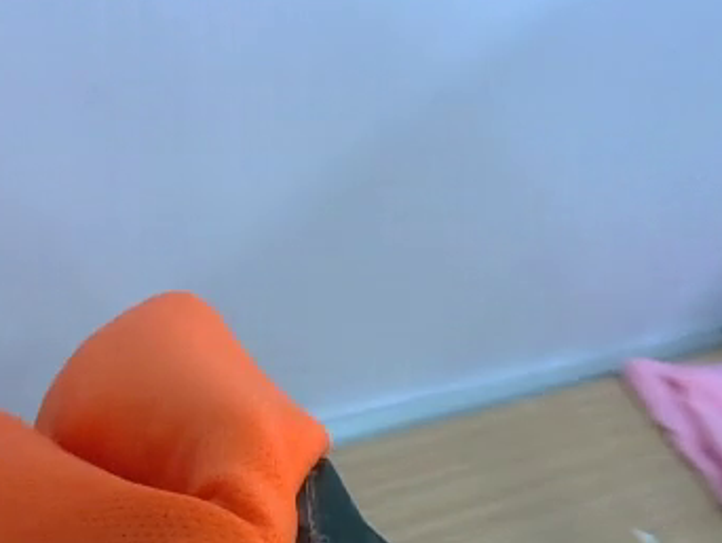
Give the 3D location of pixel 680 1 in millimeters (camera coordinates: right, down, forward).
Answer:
(229, -192, 632)

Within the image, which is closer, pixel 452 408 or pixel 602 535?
pixel 602 535

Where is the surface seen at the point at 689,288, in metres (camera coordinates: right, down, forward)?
(0.371, 0.021, 0.965)

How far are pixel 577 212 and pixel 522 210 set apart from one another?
0.066 meters

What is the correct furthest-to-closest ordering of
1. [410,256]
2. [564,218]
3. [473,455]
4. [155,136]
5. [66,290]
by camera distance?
[473,455]
[564,218]
[410,256]
[66,290]
[155,136]

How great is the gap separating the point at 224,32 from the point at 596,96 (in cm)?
31.3

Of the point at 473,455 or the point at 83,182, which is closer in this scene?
the point at 83,182

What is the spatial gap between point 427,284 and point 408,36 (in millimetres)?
255

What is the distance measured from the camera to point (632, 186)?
2.538 ft

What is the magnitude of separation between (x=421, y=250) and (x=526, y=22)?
20.2 centimetres

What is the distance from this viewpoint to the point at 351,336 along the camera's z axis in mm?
746

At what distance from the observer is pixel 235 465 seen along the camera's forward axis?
117 mm

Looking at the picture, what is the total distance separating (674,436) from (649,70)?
42.3 centimetres

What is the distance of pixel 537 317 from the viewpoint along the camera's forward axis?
2.843ft

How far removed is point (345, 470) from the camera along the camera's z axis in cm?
78.9

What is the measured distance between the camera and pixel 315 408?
0.807m

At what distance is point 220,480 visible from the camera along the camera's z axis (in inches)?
4.51

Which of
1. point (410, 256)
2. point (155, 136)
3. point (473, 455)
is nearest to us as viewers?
point (155, 136)

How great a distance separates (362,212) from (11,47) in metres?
0.285

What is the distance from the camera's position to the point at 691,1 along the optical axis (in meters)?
0.637

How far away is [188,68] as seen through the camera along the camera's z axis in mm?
489

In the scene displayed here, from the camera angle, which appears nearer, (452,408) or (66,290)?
(66,290)

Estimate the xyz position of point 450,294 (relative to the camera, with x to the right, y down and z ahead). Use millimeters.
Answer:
(81, 23, 768)
